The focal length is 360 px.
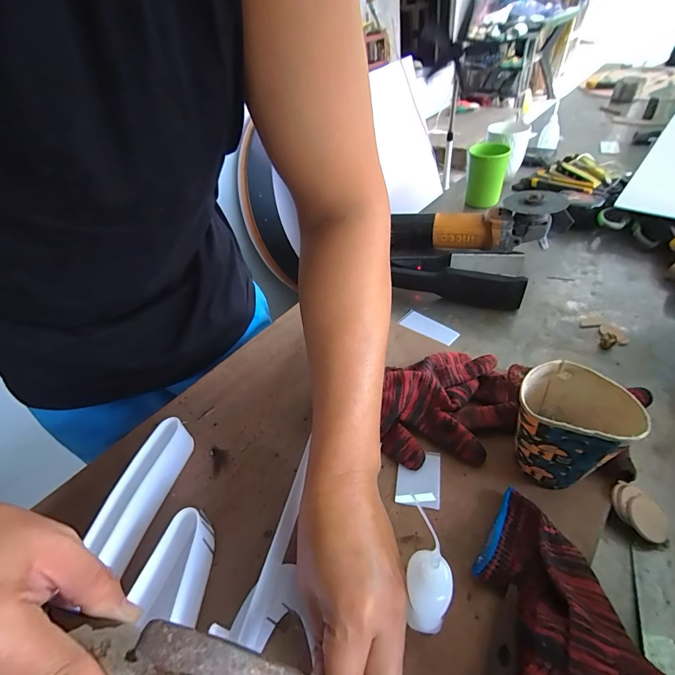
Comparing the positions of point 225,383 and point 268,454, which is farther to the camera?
point 225,383

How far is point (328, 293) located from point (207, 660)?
0.238 metres

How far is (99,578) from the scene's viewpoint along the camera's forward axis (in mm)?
217

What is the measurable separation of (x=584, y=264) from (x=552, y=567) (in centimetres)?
48.8

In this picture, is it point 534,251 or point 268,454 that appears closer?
point 268,454

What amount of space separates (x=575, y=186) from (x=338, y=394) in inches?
26.69

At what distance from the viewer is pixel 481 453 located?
0.340m

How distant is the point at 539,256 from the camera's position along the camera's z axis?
1.968 ft

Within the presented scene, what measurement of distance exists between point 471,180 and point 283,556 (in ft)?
2.336

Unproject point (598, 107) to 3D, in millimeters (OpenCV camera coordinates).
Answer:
(762, -672, 1066)

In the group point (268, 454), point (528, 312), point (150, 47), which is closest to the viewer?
point (150, 47)

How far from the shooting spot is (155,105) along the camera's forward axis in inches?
8.07

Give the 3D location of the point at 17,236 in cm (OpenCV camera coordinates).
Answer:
(-19.6, -6.2, 22.4)

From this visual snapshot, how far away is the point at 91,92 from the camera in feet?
0.604

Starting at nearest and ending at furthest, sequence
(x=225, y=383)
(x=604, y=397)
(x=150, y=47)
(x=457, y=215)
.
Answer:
(x=150, y=47) → (x=604, y=397) → (x=225, y=383) → (x=457, y=215)

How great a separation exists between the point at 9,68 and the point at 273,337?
36.1 centimetres

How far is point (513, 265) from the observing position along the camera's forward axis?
0.521 metres

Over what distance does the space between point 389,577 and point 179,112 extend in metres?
0.312

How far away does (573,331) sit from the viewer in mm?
477

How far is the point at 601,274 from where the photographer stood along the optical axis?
1.789 feet

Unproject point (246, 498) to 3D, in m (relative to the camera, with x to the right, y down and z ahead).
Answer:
(-0.086, 0.152, 0.344)

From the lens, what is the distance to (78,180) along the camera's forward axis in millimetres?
209

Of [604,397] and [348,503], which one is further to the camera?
[604,397]
